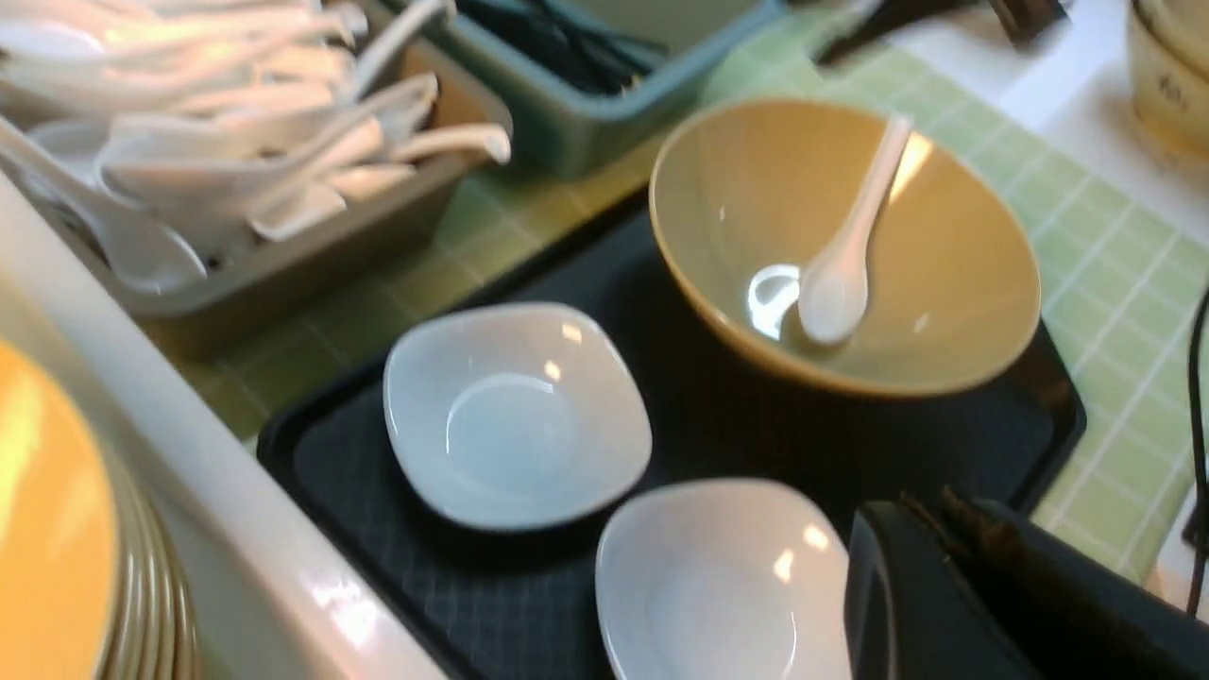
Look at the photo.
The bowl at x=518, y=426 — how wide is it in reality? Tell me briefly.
Close to 12.5 cm.

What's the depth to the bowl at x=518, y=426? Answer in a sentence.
It's roughly 43.9 cm from the lens.

